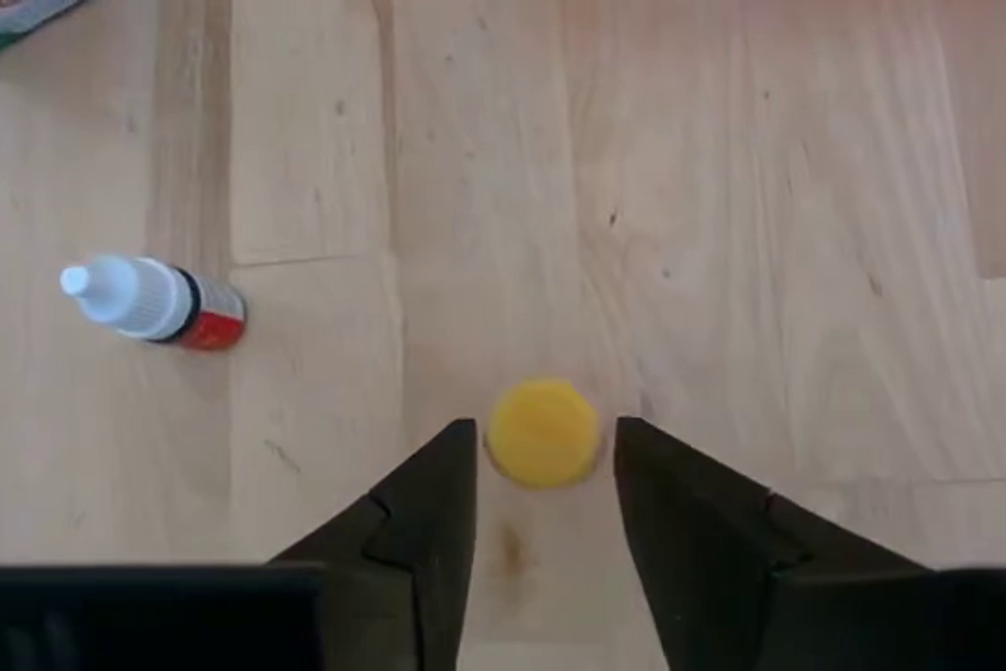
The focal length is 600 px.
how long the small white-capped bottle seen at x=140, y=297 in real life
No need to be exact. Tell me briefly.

Roughly 0.04 metres.

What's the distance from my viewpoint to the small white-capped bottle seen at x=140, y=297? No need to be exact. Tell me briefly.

0.13 metres.

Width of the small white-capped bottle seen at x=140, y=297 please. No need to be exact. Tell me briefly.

roughly 0.02 metres

